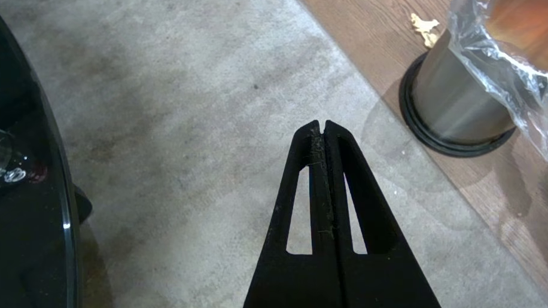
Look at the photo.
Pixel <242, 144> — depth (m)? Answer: It's 0.767 meters away.
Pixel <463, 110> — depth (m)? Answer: It's 0.625 meters away.
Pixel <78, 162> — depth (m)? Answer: It's 0.775 meters away.
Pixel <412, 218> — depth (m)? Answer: It's 0.708 meters away.
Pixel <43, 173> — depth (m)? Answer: It's 0.310 meters away.
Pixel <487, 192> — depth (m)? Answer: It's 0.713 meters away.
